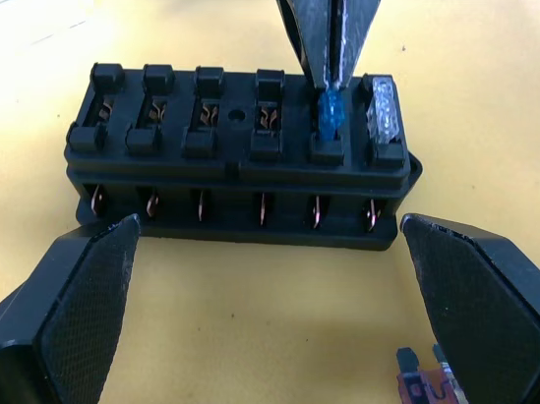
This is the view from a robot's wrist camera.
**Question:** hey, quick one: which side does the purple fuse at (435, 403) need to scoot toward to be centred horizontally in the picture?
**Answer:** left

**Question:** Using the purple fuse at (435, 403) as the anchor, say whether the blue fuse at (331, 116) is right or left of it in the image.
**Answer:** left

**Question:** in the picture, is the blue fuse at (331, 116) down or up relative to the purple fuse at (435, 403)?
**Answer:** up

